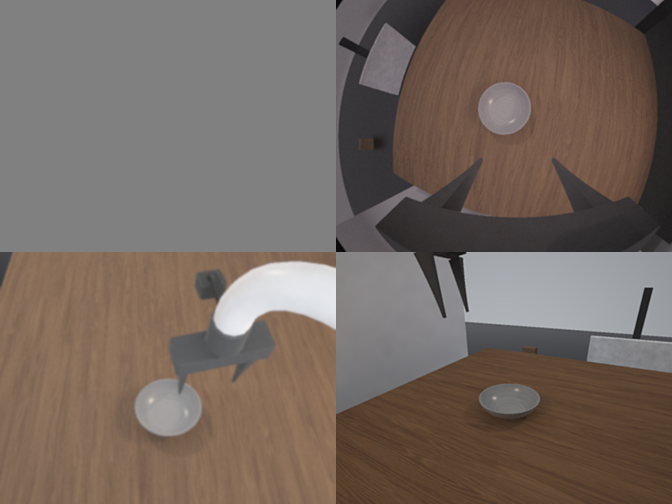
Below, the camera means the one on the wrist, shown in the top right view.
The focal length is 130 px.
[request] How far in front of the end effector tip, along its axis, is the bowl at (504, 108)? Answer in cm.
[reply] Looks like 24 centimeters.
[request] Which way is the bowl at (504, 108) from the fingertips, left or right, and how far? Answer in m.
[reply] Maybe 0.04 meters to the left.
